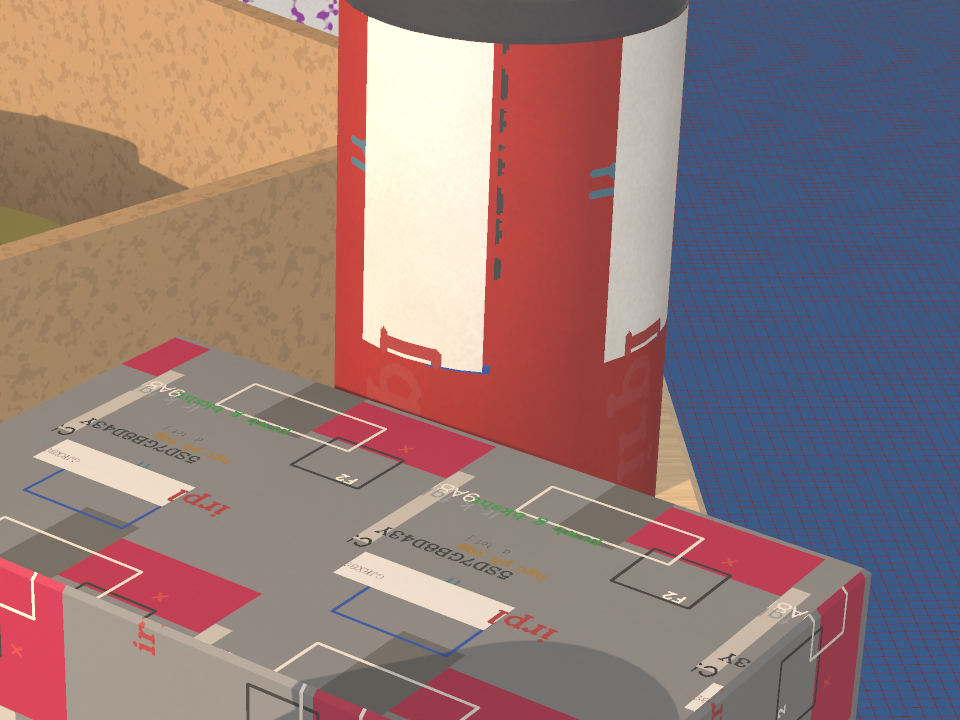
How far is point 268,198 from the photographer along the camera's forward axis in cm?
47.5

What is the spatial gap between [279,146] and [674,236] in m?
2.141

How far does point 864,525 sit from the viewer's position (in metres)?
2.142

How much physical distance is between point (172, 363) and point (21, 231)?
0.181 meters

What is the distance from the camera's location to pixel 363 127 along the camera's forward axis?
0.396m

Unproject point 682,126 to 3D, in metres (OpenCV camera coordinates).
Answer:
(0.229, -0.264, 2.991)

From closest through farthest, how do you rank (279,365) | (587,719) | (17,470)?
(587,719) → (17,470) → (279,365)

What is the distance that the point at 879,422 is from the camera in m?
2.315

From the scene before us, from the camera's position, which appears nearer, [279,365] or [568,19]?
[568,19]

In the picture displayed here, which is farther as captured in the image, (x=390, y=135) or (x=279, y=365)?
(x=279, y=365)

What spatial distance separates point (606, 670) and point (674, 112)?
0.107 m

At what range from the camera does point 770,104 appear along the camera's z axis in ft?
10.068

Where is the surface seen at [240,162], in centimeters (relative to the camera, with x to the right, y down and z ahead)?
(-5.2, -4.3, 57.6)

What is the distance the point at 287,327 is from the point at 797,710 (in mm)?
173

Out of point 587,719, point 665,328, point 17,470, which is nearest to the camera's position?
point 587,719

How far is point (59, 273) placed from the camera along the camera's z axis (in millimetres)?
446

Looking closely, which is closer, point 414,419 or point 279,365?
point 414,419

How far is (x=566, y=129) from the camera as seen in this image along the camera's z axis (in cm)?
38.5

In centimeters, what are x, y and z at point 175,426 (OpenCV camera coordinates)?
(-4.4, 1.0, 38.3)

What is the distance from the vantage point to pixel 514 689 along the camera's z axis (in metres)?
0.322

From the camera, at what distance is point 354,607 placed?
338mm

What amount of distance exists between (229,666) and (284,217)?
16.5 cm

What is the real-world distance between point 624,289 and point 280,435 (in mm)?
59
